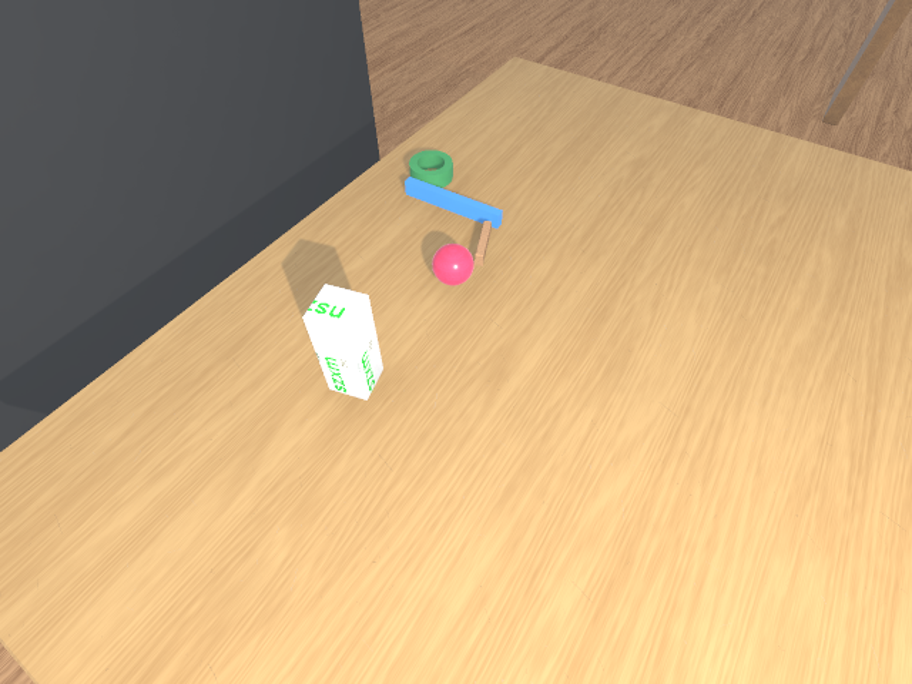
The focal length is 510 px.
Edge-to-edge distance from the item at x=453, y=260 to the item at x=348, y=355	0.102 m
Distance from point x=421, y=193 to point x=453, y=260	0.142 m
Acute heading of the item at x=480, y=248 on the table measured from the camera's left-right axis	79 degrees
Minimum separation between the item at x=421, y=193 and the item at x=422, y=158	0.009 m
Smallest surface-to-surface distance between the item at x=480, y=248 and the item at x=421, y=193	0.008 m
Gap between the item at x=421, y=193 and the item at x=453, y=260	0.069 m
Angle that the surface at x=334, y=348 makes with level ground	90 degrees
